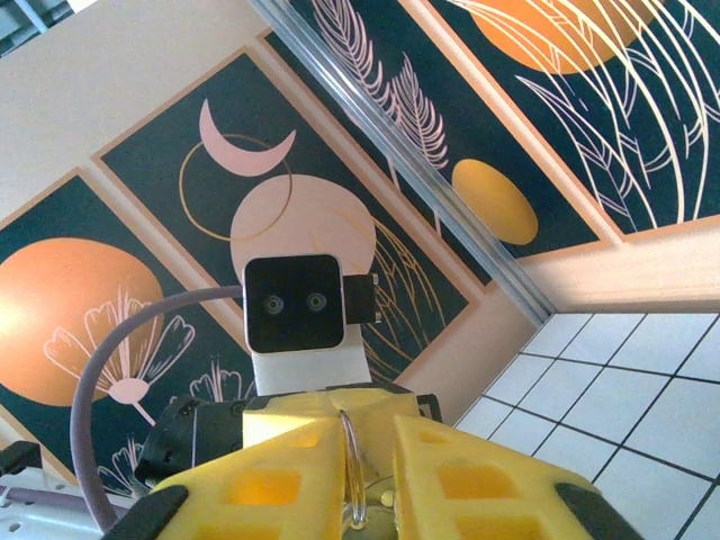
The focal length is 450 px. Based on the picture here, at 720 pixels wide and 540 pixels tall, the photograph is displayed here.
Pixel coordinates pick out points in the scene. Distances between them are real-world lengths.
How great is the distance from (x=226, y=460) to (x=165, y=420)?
0.193 metres

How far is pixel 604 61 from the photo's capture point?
42.7 centimetres

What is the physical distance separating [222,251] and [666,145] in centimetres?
62.8

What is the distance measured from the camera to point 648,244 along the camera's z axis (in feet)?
1.795

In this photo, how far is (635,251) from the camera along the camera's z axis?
573mm

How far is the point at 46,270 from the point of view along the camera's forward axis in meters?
0.689

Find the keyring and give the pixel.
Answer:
(353, 479)

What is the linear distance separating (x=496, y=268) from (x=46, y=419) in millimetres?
785

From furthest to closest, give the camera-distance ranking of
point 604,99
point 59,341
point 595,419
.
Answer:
point 59,341 > point 595,419 > point 604,99

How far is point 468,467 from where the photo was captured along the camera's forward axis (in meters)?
0.070

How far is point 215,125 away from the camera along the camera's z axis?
30.07 inches

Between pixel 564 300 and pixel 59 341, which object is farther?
pixel 564 300

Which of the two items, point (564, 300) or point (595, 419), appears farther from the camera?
point (564, 300)

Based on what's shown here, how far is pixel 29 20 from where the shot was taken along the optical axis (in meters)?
2.241

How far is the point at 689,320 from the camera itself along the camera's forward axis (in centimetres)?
52.9

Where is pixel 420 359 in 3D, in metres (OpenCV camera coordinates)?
(0.109, 0.152, 0.799)

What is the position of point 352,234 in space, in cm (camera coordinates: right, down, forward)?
(-1.2, -7.2, 79.8)

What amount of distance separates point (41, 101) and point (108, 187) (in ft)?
0.559
